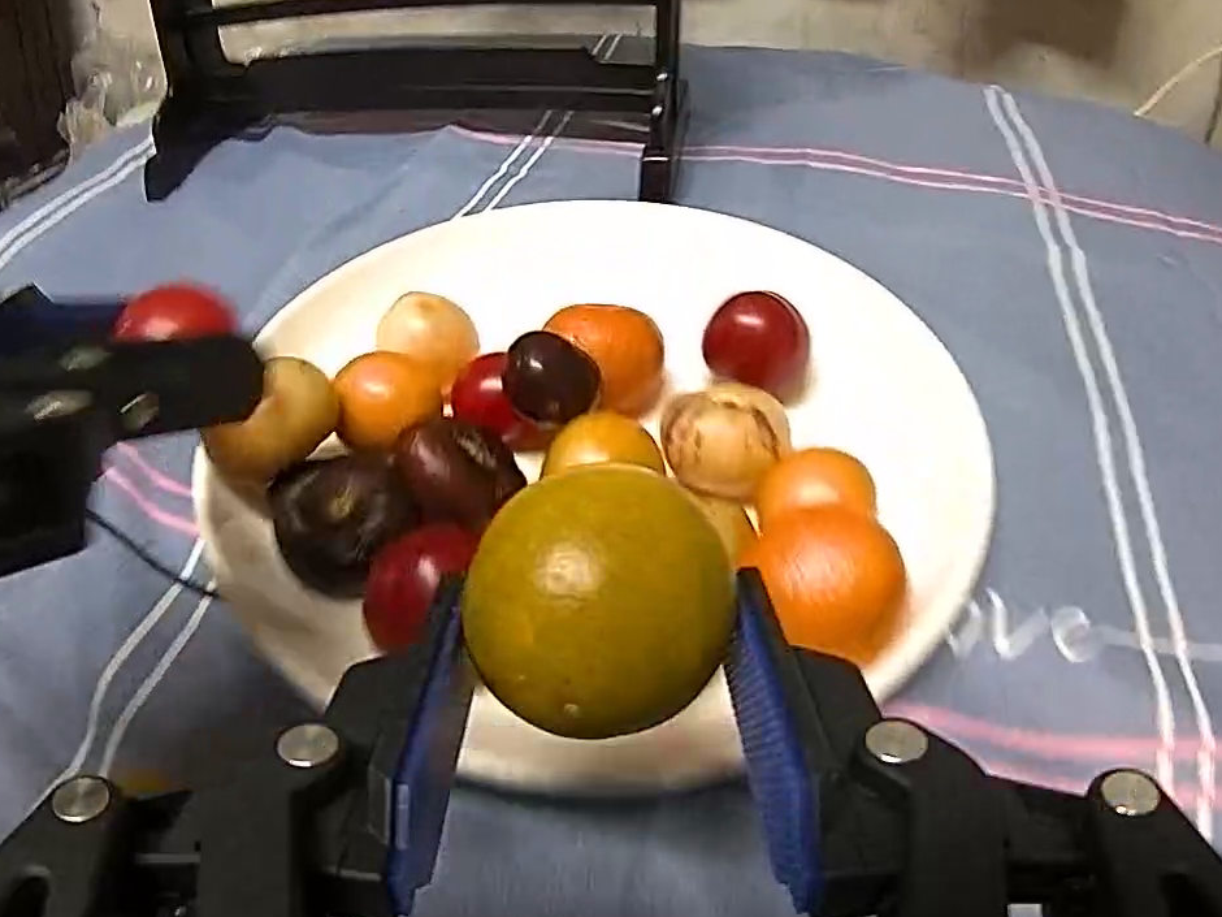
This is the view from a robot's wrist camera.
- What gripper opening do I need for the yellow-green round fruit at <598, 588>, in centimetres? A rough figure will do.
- 4 cm
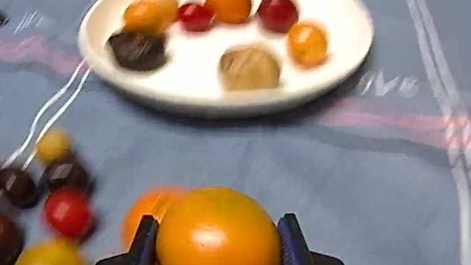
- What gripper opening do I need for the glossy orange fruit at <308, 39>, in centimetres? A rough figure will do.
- 3 cm
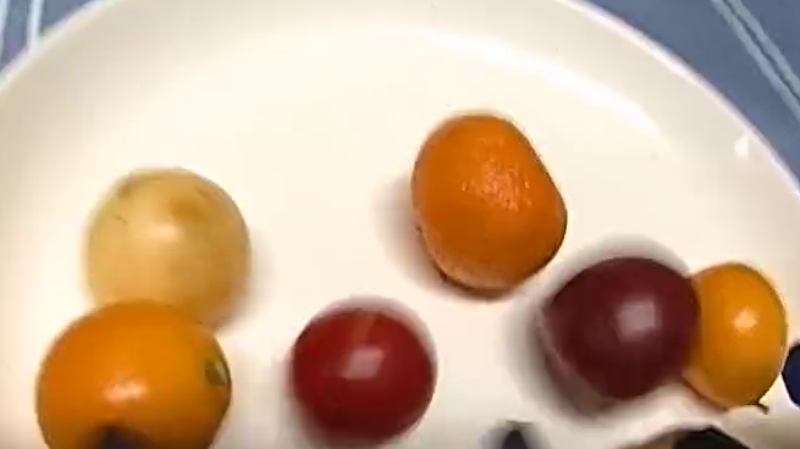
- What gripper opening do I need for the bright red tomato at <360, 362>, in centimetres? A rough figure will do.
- 3 cm
